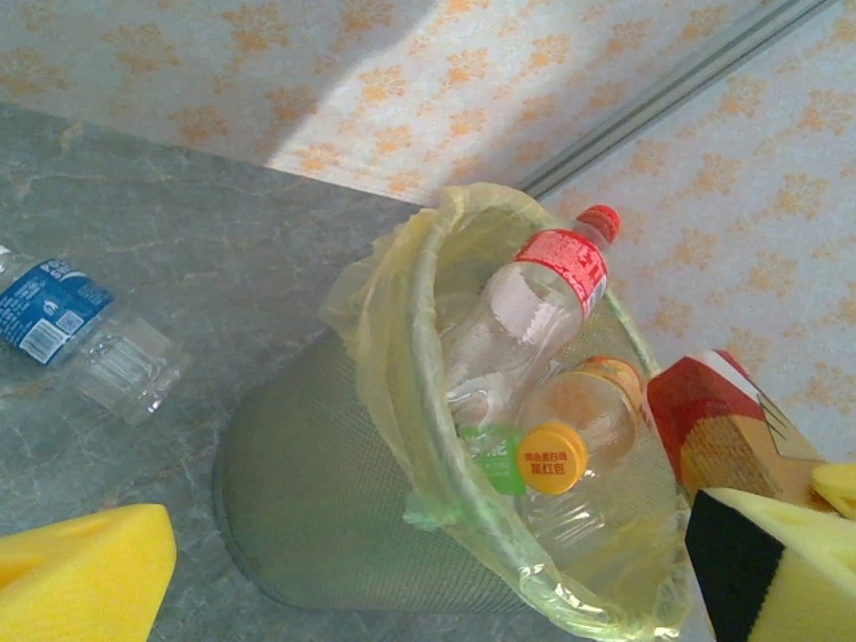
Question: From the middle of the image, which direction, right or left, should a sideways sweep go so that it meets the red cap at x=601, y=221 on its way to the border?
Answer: right

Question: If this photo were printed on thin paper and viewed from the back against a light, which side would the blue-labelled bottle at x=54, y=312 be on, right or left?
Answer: right

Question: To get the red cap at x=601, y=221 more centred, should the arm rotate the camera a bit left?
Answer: no

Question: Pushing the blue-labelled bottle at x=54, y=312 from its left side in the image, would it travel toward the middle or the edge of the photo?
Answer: the middle

